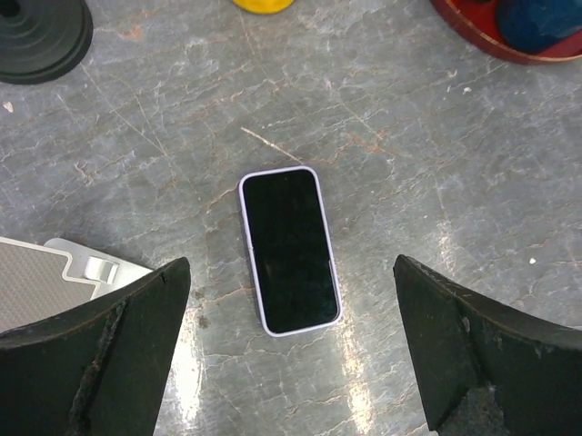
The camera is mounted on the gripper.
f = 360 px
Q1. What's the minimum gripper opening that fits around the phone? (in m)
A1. Looks like 0.077m.

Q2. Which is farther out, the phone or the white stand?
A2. the phone

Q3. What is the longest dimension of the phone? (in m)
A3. I'd guess 0.151m.

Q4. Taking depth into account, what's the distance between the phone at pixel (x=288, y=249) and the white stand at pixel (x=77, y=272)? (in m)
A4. Best guess: 0.167m.

